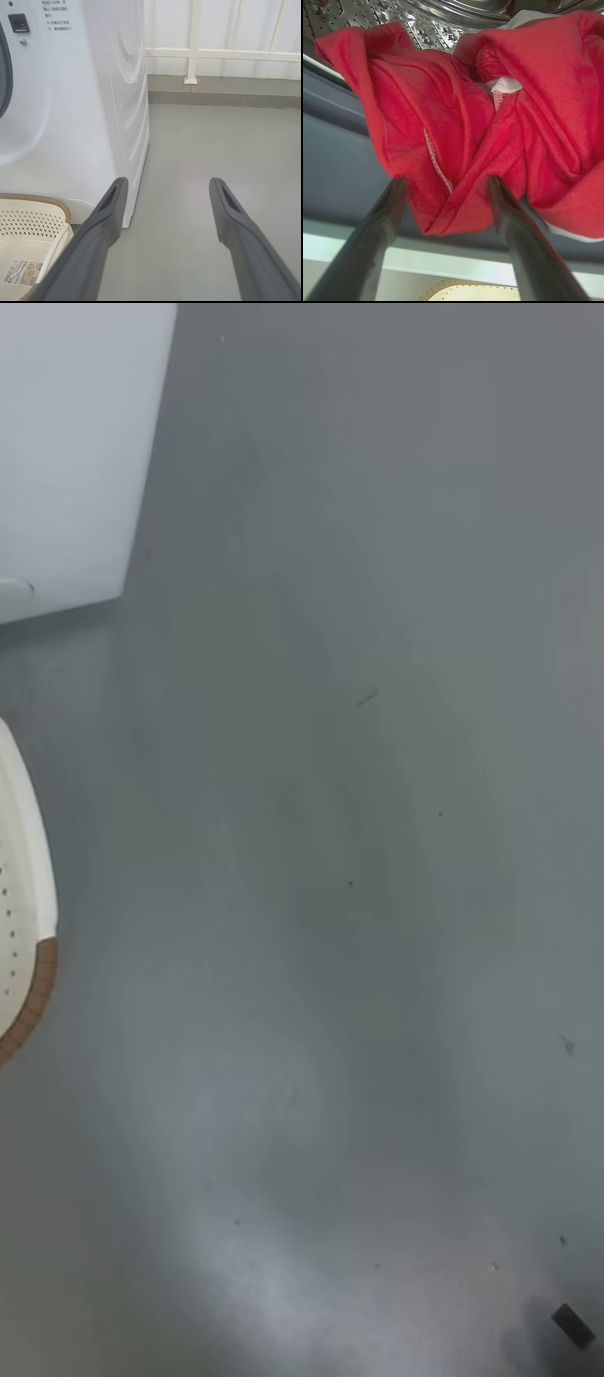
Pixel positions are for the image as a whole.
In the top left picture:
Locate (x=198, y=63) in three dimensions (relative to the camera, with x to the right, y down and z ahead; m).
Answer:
(0.276, -0.497, 1.202)

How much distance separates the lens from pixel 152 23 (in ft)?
3.485

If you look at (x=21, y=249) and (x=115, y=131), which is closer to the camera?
(x=115, y=131)

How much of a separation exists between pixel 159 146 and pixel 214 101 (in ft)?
1.509

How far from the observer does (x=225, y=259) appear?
0.463m

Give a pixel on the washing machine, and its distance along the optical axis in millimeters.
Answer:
(74, 104), 315 millimeters

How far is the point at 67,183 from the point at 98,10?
0.307m

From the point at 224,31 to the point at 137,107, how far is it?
80.8 centimetres

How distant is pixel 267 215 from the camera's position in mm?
553

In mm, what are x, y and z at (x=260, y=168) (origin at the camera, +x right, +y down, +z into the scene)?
(394, 62, 711)

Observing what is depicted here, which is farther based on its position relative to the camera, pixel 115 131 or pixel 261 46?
pixel 261 46

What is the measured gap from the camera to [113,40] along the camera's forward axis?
1.140 ft

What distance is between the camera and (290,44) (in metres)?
1.043

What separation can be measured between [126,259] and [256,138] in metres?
0.703

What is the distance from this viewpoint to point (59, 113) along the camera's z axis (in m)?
0.328

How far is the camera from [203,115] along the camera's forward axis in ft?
3.348

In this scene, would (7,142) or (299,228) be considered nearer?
(7,142)

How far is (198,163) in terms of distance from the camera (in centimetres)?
74.3
